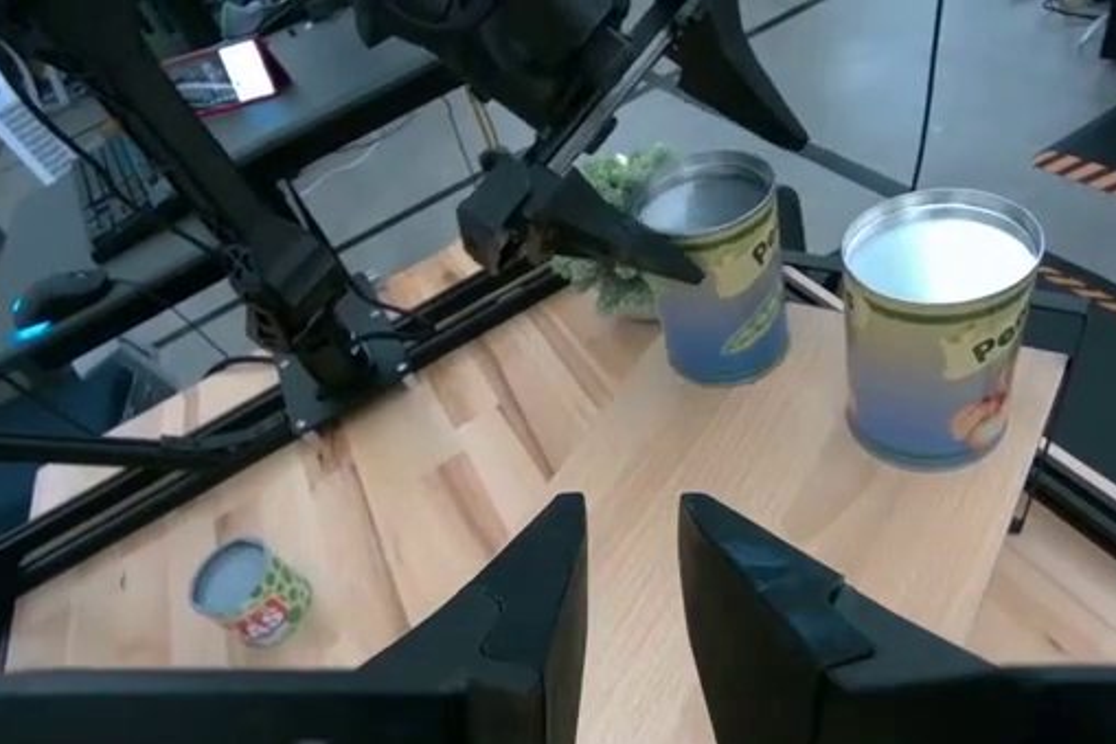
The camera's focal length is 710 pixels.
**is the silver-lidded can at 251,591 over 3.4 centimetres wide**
yes

